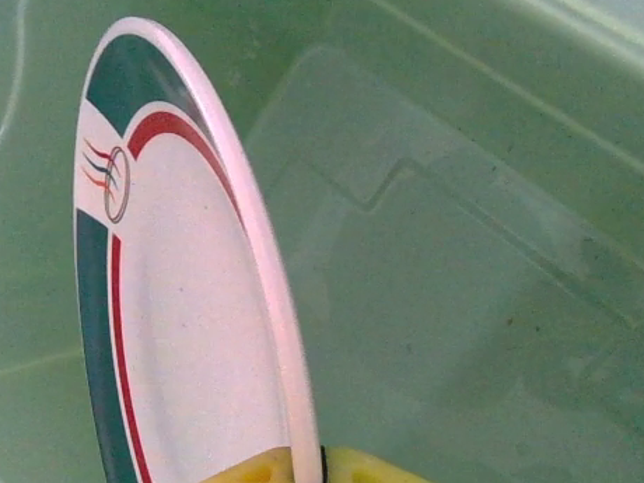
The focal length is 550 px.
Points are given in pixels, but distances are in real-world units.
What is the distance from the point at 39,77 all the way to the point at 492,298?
0.698ft

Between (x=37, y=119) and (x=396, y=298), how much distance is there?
184 mm

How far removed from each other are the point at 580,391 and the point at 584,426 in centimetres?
1.6

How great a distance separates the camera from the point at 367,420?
0.29 metres

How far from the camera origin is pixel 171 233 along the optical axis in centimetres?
15.3

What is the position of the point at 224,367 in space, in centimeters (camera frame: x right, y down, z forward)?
(-2.6, 3.3, 14.2)

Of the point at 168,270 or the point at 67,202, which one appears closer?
the point at 168,270

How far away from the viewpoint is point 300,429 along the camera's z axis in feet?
0.24

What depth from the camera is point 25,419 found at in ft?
0.80

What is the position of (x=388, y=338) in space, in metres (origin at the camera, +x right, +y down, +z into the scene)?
(0.035, 0.051, 0.288)

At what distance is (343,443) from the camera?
29.8 centimetres

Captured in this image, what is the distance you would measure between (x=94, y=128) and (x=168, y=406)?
92 millimetres

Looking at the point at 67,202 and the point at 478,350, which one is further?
the point at 478,350

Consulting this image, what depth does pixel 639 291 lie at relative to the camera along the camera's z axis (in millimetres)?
240

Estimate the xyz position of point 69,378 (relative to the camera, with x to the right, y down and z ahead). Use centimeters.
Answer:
(-12.5, 6.8, 26.3)

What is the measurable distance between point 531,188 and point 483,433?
12.0cm

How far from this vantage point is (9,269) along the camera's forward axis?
0.21 m

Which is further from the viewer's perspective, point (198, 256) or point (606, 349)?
point (606, 349)

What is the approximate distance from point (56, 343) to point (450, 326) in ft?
0.62

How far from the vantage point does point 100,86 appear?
6.17 inches

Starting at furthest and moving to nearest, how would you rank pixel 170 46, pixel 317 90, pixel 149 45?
pixel 317 90 > pixel 149 45 > pixel 170 46

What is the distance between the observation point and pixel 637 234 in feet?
0.78

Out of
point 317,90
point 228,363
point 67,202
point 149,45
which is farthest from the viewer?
point 317,90
